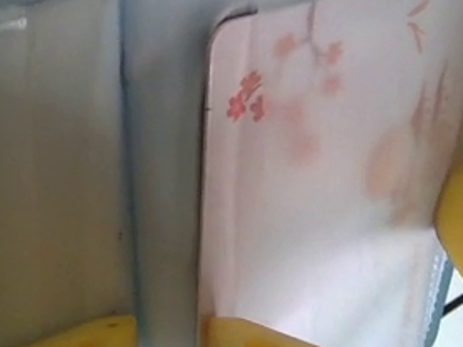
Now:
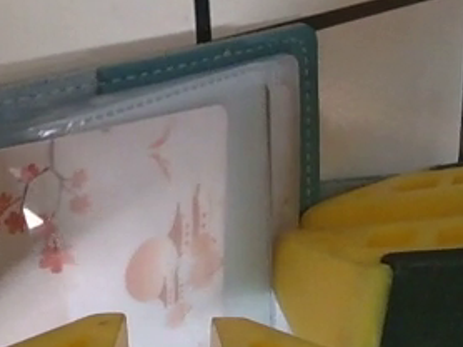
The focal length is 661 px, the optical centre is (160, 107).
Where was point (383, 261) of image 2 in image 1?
out of view
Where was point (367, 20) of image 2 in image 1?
out of view
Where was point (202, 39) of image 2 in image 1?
out of view
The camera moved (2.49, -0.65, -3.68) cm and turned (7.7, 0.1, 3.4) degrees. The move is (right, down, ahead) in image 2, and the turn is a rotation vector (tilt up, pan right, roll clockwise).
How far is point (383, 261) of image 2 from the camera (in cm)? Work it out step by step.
In image 1: out of view, so can't triangulate
Depth ≈ 11.7 cm
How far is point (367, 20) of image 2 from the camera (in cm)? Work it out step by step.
In image 1: out of view, so can't triangulate
Depth ≈ 16.6 cm
